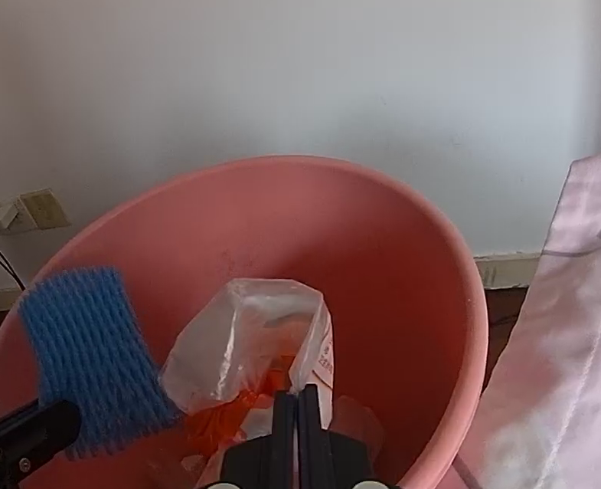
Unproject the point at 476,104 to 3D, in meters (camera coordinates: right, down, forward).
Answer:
(0.239, -0.193, 0.595)

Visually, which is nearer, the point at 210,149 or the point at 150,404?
the point at 150,404

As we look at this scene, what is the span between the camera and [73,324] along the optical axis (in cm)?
19.2

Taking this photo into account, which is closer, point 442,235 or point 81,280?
point 442,235

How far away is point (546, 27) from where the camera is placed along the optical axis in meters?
0.499

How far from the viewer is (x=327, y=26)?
1.837 feet

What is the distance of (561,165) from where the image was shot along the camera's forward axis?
2.055 ft

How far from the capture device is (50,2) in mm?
561

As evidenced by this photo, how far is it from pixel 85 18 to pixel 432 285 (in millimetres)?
635

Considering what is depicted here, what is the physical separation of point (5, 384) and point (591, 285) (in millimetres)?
273

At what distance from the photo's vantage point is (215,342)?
0.140 metres

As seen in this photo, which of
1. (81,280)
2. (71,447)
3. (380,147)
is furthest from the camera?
(380,147)

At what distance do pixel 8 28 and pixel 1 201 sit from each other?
39.4 centimetres

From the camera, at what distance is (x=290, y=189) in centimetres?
25.6

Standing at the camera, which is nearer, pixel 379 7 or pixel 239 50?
pixel 379 7

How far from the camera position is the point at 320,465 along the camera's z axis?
86 mm

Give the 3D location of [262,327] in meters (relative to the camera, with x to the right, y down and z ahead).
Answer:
(-0.012, 0.025, 0.142)

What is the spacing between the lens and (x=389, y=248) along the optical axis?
0.221 metres

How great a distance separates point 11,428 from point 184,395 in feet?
0.228

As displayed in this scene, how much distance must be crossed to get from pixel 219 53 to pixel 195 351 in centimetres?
55.3

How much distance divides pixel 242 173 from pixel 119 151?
0.552 meters

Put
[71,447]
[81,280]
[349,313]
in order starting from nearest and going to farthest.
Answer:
1. [71,447]
2. [81,280]
3. [349,313]

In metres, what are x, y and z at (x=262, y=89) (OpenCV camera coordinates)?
(-0.051, -0.216, 0.633)
